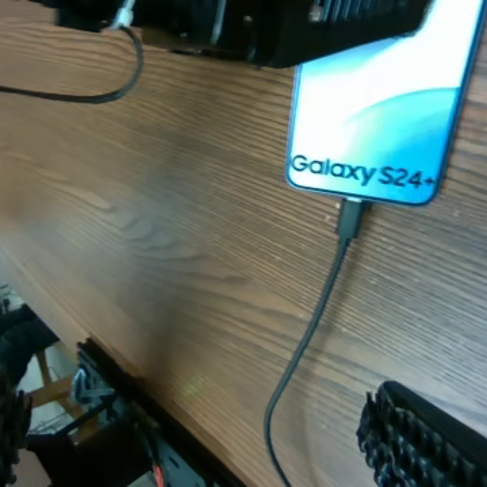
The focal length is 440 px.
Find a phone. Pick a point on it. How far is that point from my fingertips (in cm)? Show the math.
Where the fingertips would meet: pixel (204, 402), depth: about 9.5 cm
Phone: pixel (379, 94), depth: about 22.0 cm
Ahead = object depth - fingertip depth = 22.0 - 9.5 = 12.5 cm
Right of the fingertips: about 8.8 cm
Down from the fingertips: about -10.9 cm
Distance = sqrt(ahead^2 + right^2 + down^2) = sqrt(12.5^2 + 8.8^2 + (-10.9)^2) = 18.8 cm
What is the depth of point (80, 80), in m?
0.439
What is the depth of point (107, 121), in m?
0.421
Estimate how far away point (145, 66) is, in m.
0.362
